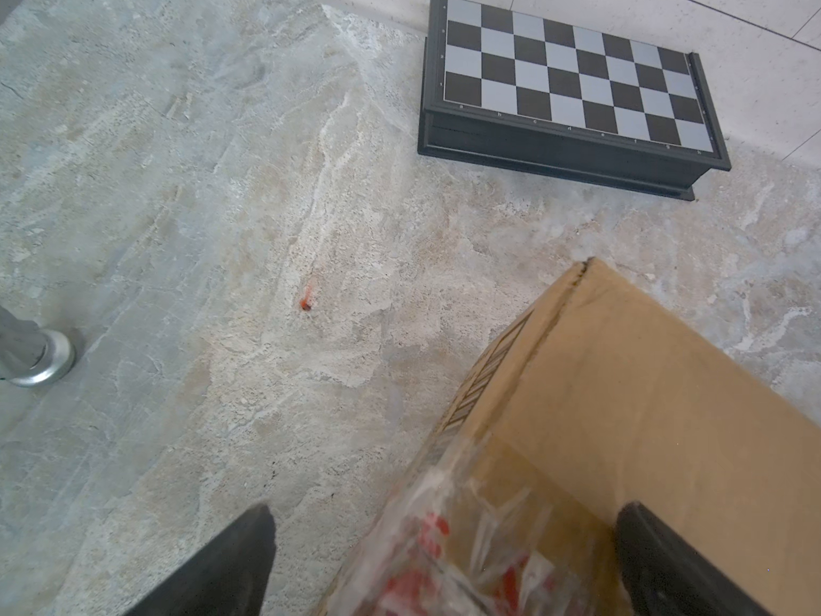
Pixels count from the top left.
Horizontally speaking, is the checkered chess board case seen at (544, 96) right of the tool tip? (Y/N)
Y.

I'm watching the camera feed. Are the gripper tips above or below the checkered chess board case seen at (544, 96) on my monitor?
Below.

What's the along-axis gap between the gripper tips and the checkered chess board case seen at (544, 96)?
0.25 m.

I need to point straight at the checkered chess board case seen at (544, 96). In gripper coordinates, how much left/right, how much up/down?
Right 0.08 m / up 0.11 m.

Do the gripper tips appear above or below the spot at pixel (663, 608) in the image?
Above.

